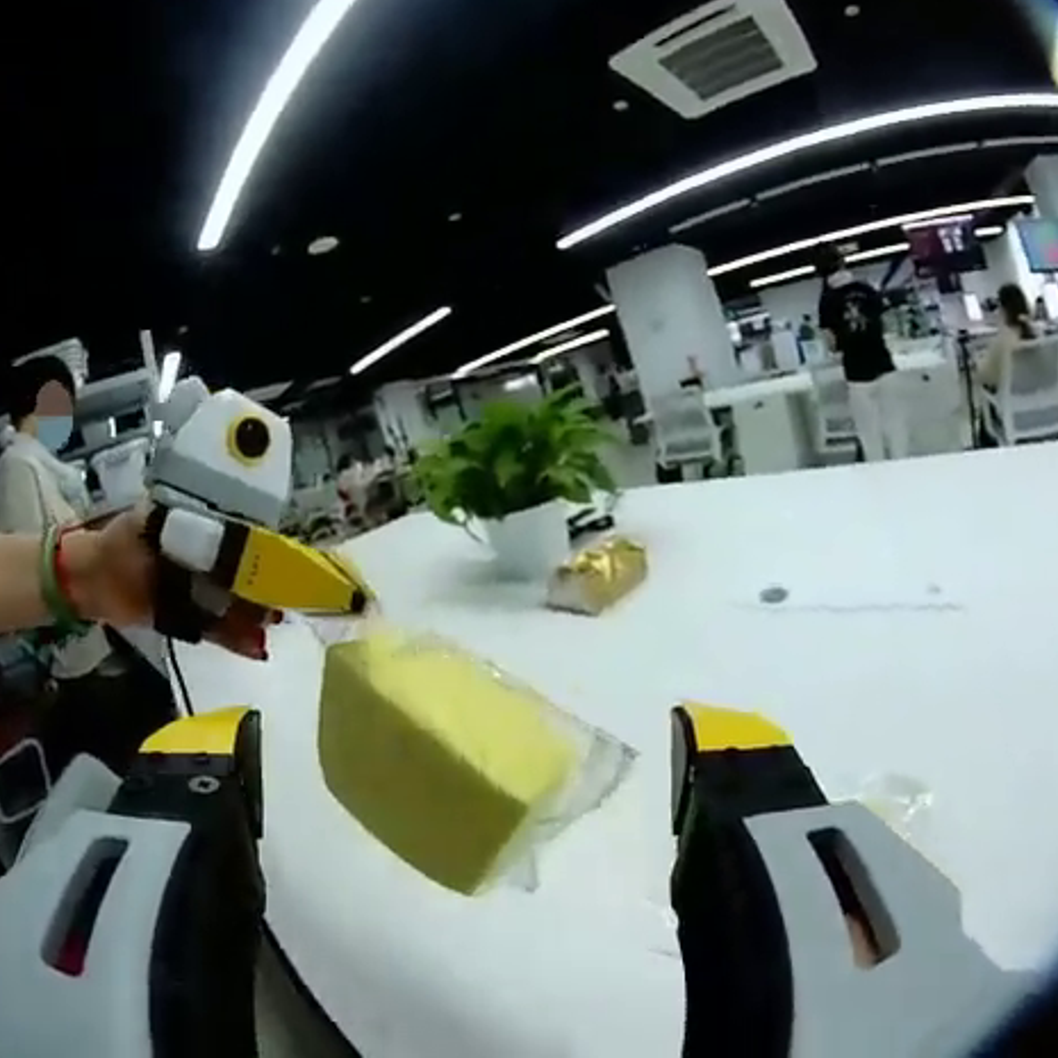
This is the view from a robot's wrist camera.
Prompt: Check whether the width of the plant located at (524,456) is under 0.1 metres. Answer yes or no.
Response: no

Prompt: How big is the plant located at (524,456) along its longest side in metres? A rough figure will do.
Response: around 0.36 metres

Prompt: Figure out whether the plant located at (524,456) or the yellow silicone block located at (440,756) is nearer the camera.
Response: the yellow silicone block

